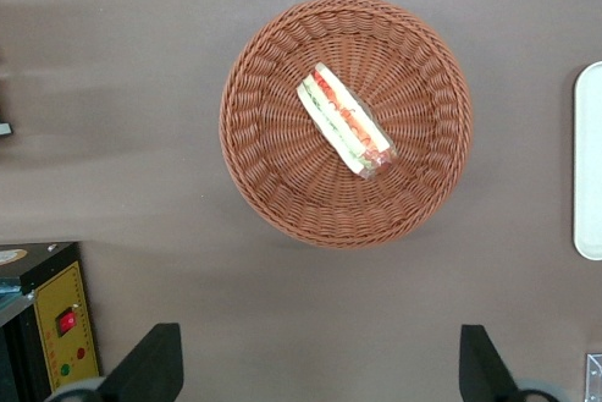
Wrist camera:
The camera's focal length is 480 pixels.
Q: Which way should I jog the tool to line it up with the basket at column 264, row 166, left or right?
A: Easy: left.
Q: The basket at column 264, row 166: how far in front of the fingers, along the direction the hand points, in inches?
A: 17.1 in ahead.
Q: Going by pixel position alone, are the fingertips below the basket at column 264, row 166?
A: Yes.
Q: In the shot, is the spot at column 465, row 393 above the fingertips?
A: No.
